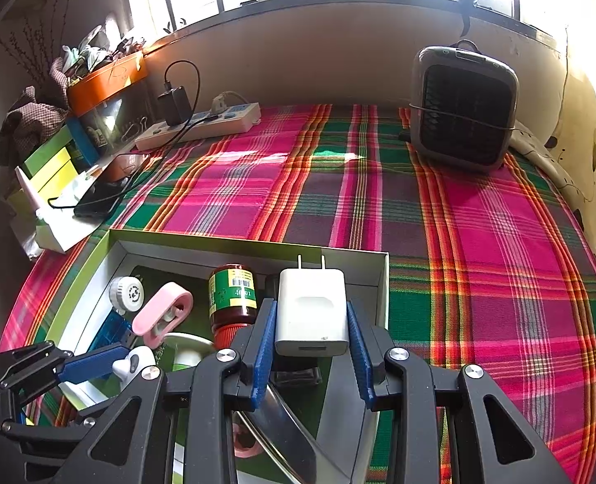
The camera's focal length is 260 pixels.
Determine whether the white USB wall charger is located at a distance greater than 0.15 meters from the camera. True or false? false
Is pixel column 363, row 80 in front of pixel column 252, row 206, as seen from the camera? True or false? false
